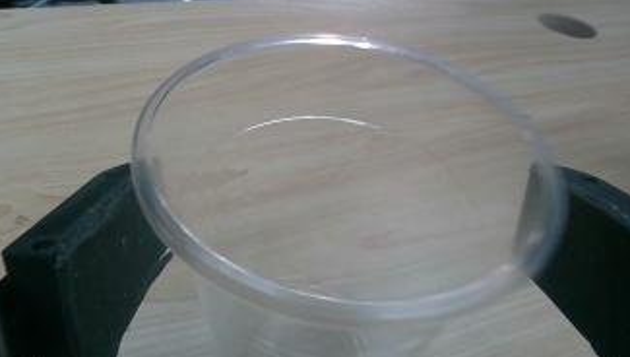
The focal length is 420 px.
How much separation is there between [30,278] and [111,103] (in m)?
0.180

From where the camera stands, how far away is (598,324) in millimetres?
78

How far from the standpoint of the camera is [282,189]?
0.188 meters

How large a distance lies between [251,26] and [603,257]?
0.913 feet

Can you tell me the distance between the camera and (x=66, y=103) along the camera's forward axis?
0.215 metres

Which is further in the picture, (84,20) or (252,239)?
(84,20)

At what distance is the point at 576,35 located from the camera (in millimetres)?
361

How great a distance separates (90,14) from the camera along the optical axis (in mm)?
288

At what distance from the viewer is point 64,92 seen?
222mm

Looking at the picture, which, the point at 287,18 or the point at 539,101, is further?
the point at 287,18

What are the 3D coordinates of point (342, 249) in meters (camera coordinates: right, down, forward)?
(0.011, 0.028, 0.171)

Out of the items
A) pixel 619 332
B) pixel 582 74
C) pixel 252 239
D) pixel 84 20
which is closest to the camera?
pixel 619 332

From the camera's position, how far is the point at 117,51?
0.258 meters

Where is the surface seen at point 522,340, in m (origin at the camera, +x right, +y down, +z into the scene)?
(0.073, 0.057, 0.152)

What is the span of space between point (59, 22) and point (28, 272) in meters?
0.279

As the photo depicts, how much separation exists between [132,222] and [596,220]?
86mm

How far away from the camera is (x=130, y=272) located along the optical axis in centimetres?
8.1

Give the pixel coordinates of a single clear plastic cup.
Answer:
(347,177)
